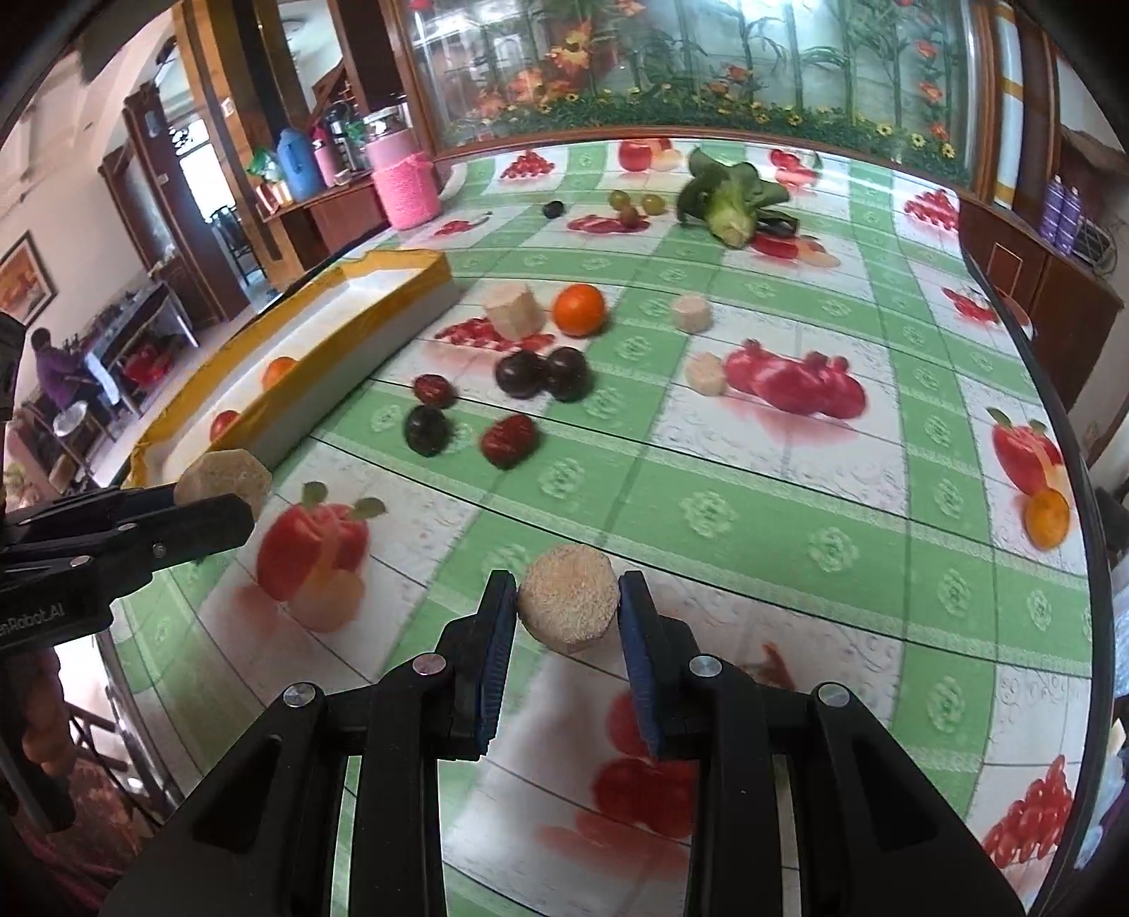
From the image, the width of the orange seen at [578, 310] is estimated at 32 mm.
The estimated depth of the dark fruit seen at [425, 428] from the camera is 214 mm.
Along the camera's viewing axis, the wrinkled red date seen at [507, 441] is 204 mm out.
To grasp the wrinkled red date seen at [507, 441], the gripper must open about 28 mm.
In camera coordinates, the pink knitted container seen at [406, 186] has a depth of 462 mm.
